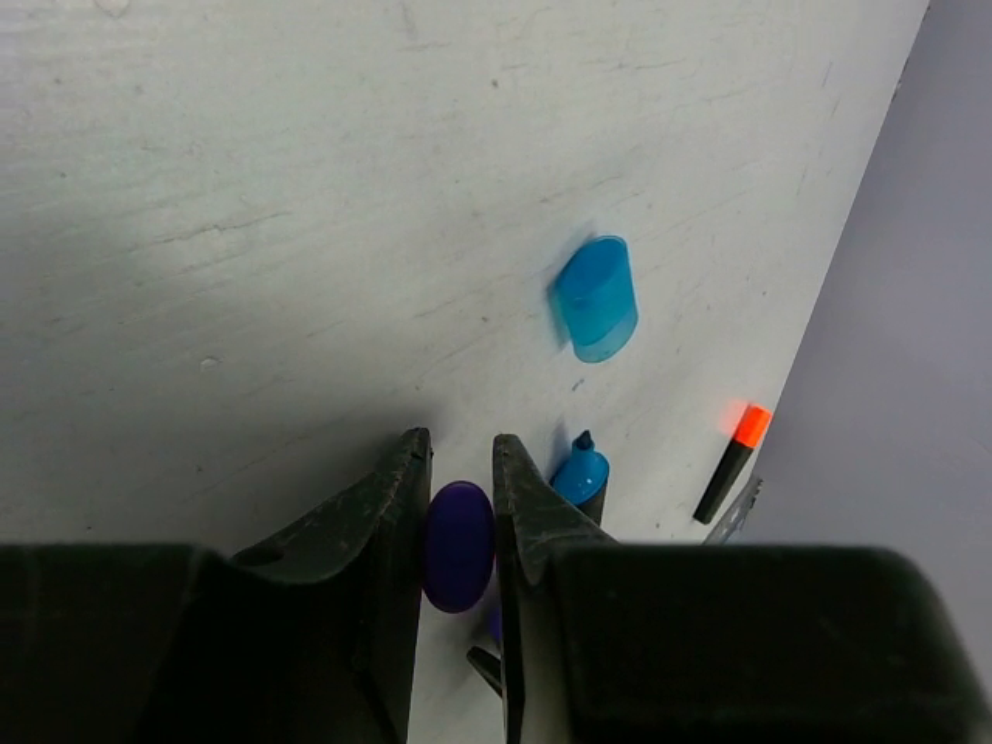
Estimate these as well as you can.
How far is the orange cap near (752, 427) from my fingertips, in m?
~0.402 m
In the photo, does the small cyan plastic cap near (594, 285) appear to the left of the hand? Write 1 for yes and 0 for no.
0
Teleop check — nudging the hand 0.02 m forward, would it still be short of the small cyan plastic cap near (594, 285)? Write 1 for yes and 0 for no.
1
